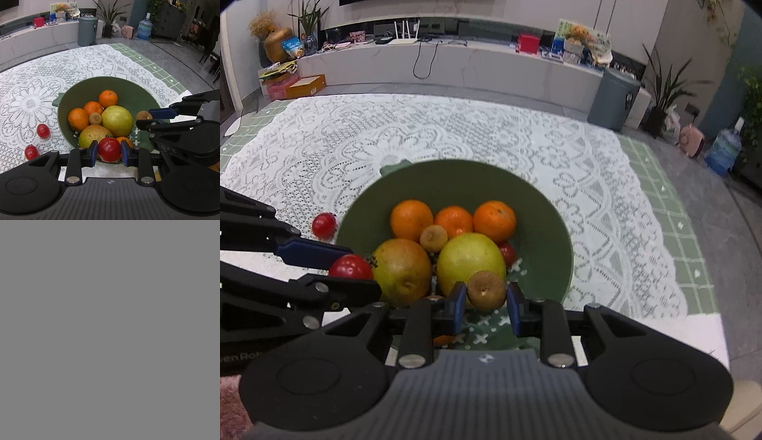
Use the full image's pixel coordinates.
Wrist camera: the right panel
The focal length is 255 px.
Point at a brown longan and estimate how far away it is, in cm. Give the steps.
Position in the image: (486, 289)
Edges: (484, 270), (488, 311)
Apparent span = √((488 - 484)² + (311 - 270)²) = 41 px
Physical span ≈ 2.5 cm
Depth = focal length · physical span / apparent span = 255 · 2.5 / 41 = 15.5 cm
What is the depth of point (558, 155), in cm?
43.8
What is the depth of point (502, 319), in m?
0.24
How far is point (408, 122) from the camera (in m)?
0.45
